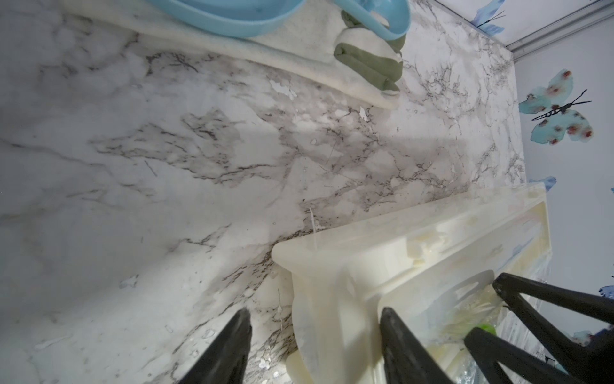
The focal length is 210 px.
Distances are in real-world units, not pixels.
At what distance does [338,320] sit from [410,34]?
0.304m

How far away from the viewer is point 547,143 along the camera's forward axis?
516mm

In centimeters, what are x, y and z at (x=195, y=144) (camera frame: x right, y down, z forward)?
(-6.7, -2.8, 12.7)

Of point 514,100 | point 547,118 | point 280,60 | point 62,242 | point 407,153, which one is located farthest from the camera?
point 547,118

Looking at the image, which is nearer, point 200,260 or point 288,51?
point 200,260

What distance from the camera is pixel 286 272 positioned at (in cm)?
15.4

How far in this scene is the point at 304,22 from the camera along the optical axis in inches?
6.29

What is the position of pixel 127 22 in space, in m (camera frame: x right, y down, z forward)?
(-0.088, -0.078, 0.104)

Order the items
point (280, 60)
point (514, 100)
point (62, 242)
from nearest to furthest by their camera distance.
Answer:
point (62, 242)
point (280, 60)
point (514, 100)

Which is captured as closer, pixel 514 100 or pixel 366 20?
pixel 366 20

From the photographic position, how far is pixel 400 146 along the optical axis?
0.235 m

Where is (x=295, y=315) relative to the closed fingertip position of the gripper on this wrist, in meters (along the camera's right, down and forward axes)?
(-0.010, 0.027, 0.054)

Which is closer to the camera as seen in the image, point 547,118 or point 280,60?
point 280,60

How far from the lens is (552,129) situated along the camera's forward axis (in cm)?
50.6

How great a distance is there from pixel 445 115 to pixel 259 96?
267 mm

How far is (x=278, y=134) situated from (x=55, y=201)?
117 millimetres

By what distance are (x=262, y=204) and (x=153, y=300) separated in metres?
0.076

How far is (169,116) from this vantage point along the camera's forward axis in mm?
121

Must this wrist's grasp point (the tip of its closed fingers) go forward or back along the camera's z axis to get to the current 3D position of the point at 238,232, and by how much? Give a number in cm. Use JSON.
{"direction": "forward", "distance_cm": 4.3}

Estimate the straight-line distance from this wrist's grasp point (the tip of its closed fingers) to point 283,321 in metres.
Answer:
0.067

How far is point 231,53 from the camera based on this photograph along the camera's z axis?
13.4cm

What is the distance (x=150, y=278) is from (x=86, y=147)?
67 mm

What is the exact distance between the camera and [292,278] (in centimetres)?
15.6

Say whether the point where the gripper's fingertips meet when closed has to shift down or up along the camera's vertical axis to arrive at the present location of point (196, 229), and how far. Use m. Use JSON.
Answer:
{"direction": "up", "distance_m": 0.032}

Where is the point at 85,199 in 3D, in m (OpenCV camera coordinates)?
(-0.106, 0.002, 0.101)

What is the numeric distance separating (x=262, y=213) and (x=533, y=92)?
2.379 ft

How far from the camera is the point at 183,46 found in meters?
0.125
